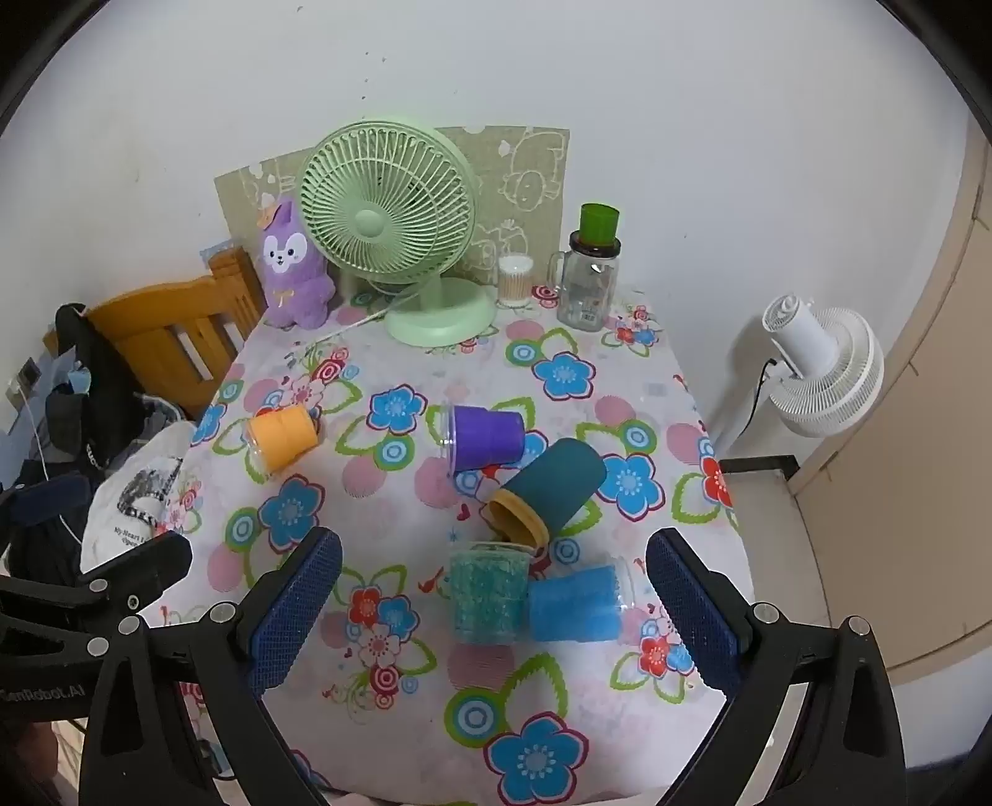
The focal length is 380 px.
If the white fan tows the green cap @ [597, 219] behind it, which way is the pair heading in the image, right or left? Right.
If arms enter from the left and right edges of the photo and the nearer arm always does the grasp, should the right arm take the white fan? Yes.
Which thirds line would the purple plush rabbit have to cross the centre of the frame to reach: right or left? Right.
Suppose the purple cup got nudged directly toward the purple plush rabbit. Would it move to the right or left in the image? Left.
